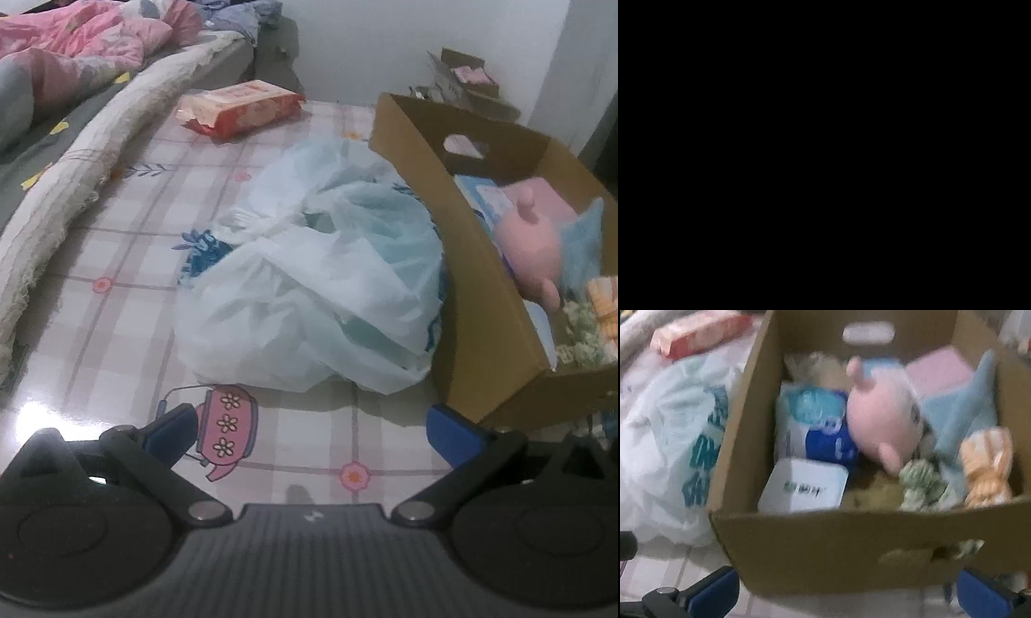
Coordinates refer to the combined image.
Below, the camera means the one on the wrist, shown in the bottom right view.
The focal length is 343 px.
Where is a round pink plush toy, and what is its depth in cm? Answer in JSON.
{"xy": [883, 417], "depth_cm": 31.8}
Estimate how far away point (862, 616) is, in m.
0.271
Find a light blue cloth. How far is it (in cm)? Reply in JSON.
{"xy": [968, 404], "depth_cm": 34.6}
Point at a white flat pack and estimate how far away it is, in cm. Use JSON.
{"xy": [803, 486], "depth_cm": 27.3}
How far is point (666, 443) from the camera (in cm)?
25.1
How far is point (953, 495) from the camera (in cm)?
29.2
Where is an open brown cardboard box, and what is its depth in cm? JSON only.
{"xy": [906, 543], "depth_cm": 22.0}
